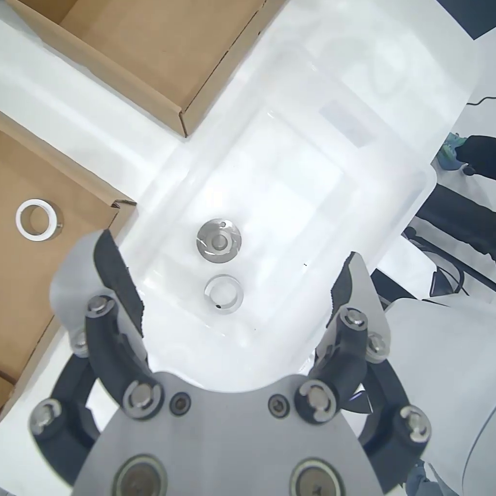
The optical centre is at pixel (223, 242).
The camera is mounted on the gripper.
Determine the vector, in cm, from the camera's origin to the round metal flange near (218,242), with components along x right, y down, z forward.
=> (-1.1, 0.0, 27.8)
